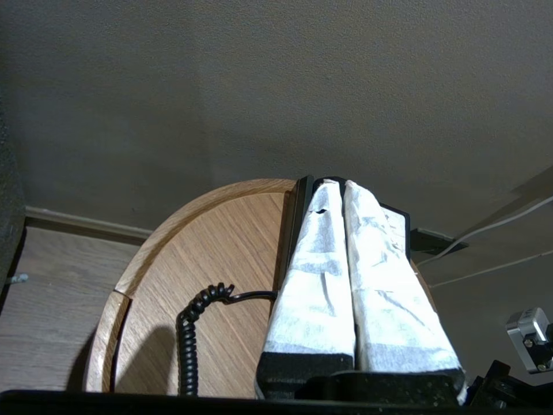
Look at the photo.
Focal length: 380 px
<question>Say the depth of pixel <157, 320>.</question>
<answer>Measured from the camera, pixel <157, 320> is 0.346 meters away.</answer>
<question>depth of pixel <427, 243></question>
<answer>The camera sees pixel <427, 243> at a depth of 0.813 meters.</answer>
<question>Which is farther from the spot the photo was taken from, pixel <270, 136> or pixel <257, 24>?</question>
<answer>Comparing how far pixel <270, 136> and pixel <257, 24> are from the camera, the farther is pixel <270, 136>.</answer>
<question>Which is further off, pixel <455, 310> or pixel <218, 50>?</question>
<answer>Of the two, pixel <455, 310> and pixel <218, 50>, the farther is pixel <455, 310>.</answer>
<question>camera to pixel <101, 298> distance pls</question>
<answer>The range from the camera to pixel <101, 298> is 0.849 meters.</answer>
